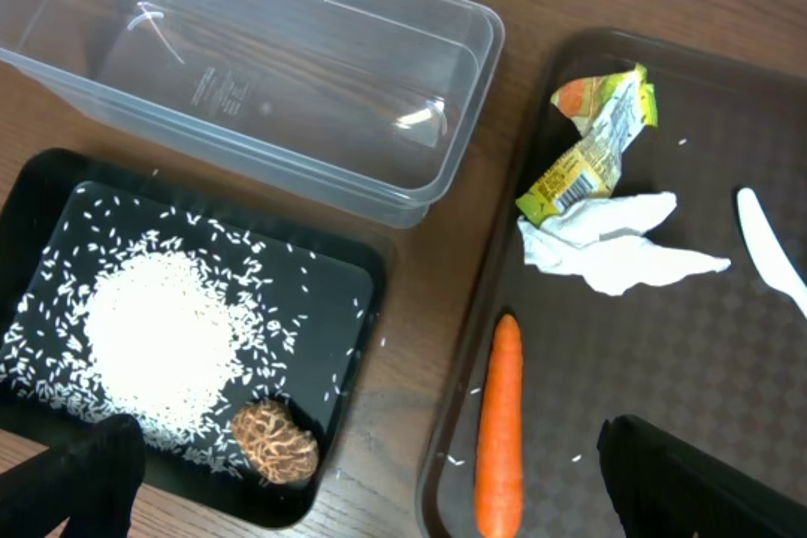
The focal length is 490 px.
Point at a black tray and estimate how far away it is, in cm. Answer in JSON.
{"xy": [692, 353], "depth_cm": 33.6}
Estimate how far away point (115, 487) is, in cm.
8.6
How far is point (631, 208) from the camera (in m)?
0.322
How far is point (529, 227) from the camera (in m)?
0.331
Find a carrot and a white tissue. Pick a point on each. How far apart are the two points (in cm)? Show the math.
Carrot: pixel (499, 487), depth ~ 30.0 cm
White tissue: pixel (586, 244), depth ~ 32.6 cm
Offset in the image plane ~ 16.6 cm
Depth offset = 32.6 - 30.0 = 2.6 cm
Distance = sqrt(offset in the image plane**2 + depth offset**2) = sqrt(16.6**2 + 2.6**2) = 16.8 cm
